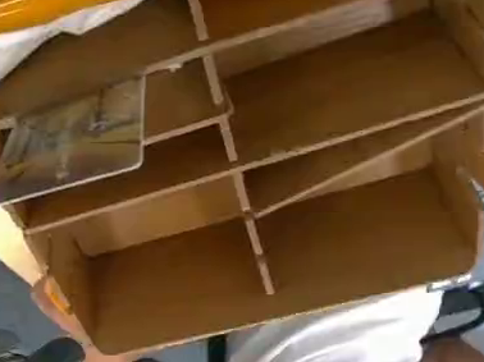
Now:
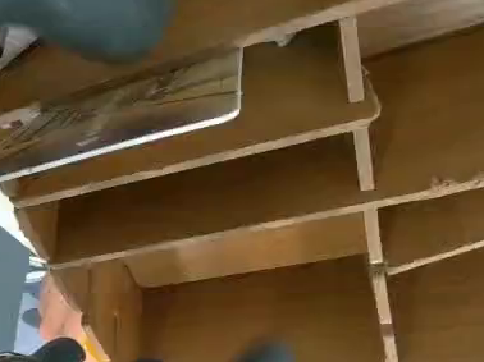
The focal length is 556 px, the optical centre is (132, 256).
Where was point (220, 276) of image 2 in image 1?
[145, 242]
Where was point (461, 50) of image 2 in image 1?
[285, 70]
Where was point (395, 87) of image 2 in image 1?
[247, 95]
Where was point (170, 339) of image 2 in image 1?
[112, 291]
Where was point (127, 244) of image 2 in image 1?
[78, 211]
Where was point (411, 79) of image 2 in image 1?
[256, 90]
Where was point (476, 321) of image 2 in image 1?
[320, 252]
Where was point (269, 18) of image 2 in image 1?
[157, 56]
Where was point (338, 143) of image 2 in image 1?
[214, 133]
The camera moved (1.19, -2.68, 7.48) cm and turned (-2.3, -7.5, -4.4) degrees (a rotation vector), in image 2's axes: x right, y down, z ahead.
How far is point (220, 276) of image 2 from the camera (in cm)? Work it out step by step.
Match in image 1: (145, 242)
Lens distortion: small
Without the rotation = (145, 242) rotated by (2.3, 7.5, 4.4) degrees = (220, 223)
Disparity in y = 223 − 276 = -53 px
Pixels from centre = 223 − 256 = -33 px
Depth = (focal length × move down − pixels from centre × move ahead) / disparity = (556 × (-2.68) − (-33) × 7.48) / (-53) = (-1490.08 − (-246.84)) / (-53) = -1243.24 / (-53) = 23.5 cm
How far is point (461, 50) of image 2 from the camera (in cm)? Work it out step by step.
Match in image 1: (285, 70)
Lens distortion: small
Without the rotation = (285, 70) rotated by (2.3, 7.5, 4.4) degrees = (385, 51)
Disparity in x = 385 − 461 = -76 px
Pixels from centre = 385 − 132 = 253 px
Depth = (focal length × move right − pixels from centre × move ahead) / disparity = (556 × 1.19 − 253 × 7.48) / (-76) = (661.64 − 1892.44) / (-76) = -1230.8 / (-76) = 16.2 cm
